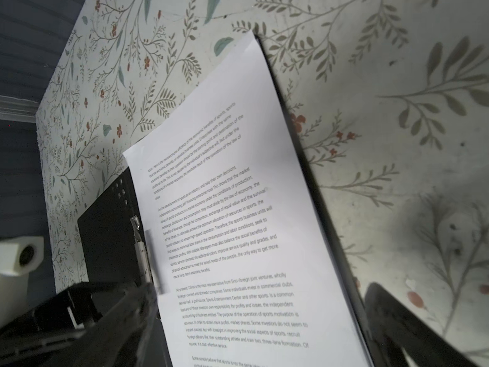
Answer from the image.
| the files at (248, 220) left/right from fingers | 0.010 meters left |
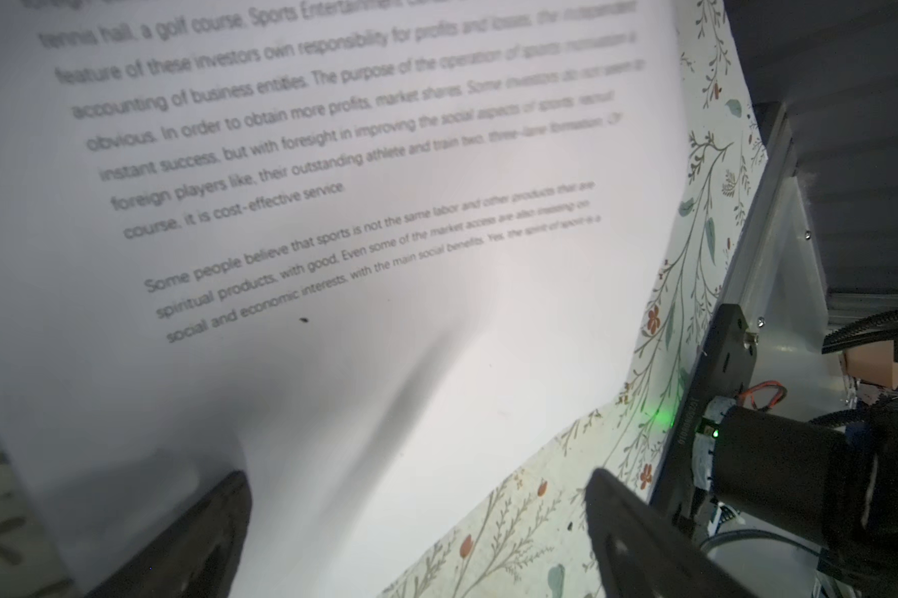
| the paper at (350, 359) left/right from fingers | 0.020 meters left |
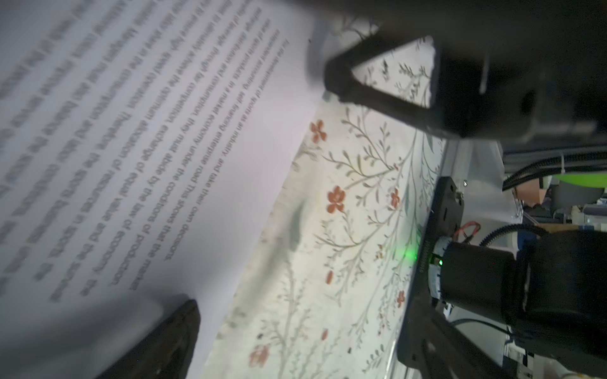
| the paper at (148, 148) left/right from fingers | 0.062 meters left |
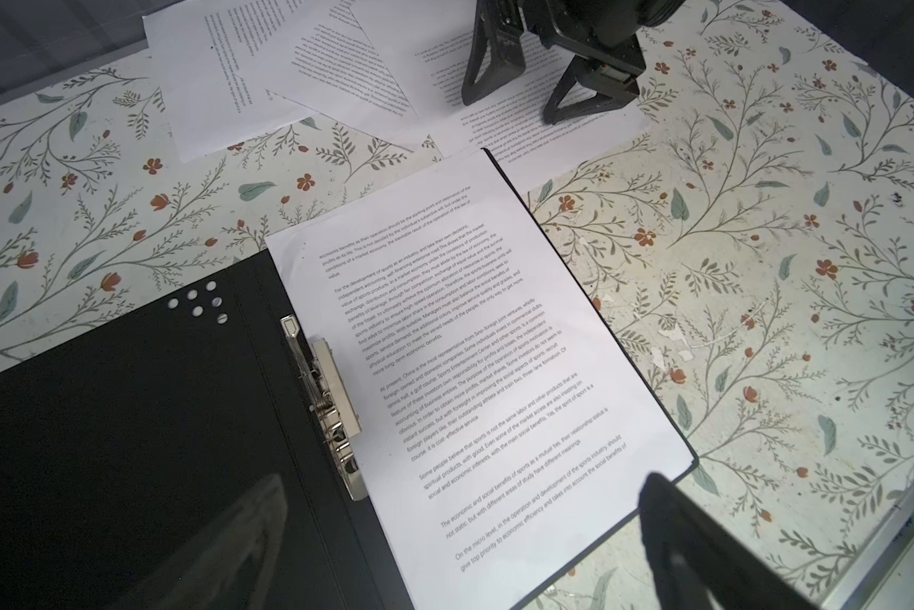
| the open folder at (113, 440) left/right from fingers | 0.243 meters left |
